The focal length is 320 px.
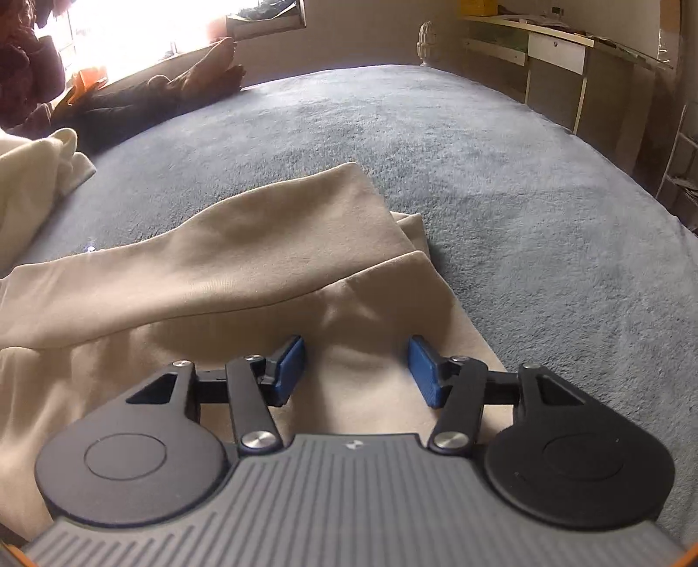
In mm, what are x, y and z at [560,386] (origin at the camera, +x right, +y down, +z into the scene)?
(55, 31, 70)

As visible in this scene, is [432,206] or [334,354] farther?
[432,206]

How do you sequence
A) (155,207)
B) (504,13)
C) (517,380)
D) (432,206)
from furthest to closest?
(504,13) → (155,207) → (432,206) → (517,380)

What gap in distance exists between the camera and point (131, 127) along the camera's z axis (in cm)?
61.1

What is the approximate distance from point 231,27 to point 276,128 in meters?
1.326

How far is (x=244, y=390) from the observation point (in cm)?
7.7

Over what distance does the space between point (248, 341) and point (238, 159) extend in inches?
11.36

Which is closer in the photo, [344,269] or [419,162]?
[344,269]

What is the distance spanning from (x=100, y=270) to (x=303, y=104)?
0.439 m

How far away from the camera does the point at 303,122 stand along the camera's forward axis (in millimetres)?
429

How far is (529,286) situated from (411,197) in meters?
0.124

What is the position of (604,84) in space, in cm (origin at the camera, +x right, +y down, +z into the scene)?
(81.8, -60.2, 69.6)

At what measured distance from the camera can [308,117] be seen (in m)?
0.446

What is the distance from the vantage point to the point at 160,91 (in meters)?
0.651

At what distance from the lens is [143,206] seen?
31.1 centimetres

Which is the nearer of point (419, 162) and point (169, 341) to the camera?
point (169, 341)

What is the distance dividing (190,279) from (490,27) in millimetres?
1492

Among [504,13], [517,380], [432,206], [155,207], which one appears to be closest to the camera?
[517,380]

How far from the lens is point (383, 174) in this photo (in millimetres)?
299

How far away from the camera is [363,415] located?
0.120m

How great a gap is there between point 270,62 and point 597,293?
1.531 meters

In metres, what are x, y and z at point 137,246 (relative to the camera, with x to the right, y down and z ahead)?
(-0.154, -0.015, 0.195)

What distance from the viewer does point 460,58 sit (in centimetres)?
126.3
